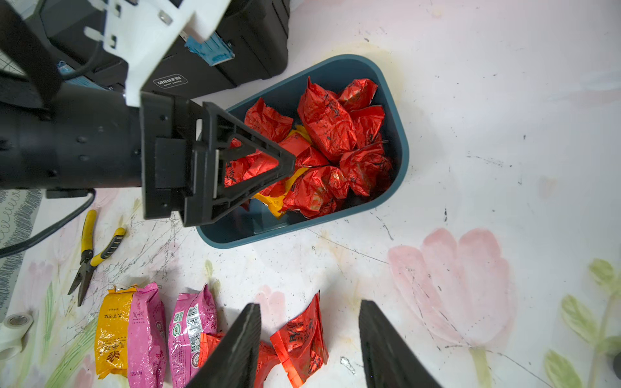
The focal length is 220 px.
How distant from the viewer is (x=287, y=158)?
0.175 meters

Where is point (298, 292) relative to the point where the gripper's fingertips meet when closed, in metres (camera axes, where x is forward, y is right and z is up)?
(0.166, -0.011, -0.065)

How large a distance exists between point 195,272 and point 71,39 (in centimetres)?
34.0

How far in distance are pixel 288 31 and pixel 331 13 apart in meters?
0.075

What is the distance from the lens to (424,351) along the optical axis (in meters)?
0.205

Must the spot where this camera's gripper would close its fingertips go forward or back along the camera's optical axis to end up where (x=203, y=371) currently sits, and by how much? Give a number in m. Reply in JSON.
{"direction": "back", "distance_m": 0.035}

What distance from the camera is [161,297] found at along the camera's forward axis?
0.332 m

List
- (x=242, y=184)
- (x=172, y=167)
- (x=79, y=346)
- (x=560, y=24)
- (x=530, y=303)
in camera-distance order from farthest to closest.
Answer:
(x=79, y=346) > (x=560, y=24) > (x=530, y=303) > (x=242, y=184) > (x=172, y=167)

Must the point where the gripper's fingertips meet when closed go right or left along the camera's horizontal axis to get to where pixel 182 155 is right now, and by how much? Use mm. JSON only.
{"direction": "left", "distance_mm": 76}

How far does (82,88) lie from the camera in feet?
0.408

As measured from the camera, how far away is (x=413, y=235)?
232 mm

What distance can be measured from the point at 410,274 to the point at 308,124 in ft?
0.601

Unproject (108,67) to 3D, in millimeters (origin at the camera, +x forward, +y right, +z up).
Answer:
(327, -299, 172)

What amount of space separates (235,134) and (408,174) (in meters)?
0.197

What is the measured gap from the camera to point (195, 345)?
267 millimetres

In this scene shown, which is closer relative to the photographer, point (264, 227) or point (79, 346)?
point (264, 227)

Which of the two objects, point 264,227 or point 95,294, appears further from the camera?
point 95,294

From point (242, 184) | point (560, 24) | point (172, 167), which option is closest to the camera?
point (172, 167)

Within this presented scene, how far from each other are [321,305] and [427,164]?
19.1 centimetres

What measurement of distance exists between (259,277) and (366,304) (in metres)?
0.220

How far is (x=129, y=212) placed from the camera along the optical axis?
1.333 ft

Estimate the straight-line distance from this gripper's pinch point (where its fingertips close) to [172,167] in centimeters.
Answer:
10.6

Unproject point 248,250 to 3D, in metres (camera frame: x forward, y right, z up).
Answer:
(0.298, -0.080, -0.077)

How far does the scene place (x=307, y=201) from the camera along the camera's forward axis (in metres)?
0.224

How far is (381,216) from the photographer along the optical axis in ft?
0.813

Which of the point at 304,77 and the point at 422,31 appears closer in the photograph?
the point at 304,77

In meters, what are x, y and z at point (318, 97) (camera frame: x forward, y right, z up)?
(0.230, 0.012, 0.091)
